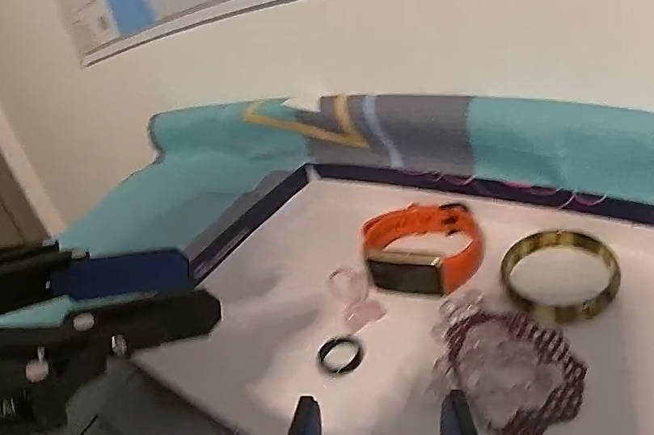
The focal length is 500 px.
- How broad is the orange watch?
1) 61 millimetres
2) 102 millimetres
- 1
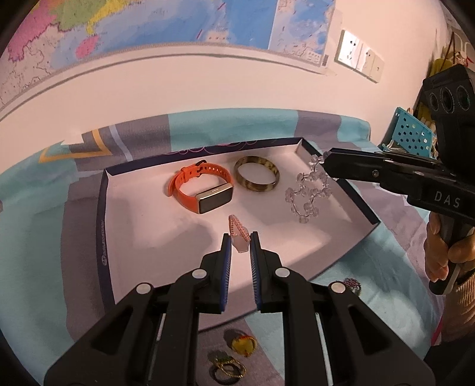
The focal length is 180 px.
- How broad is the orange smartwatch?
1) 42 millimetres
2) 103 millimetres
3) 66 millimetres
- 3
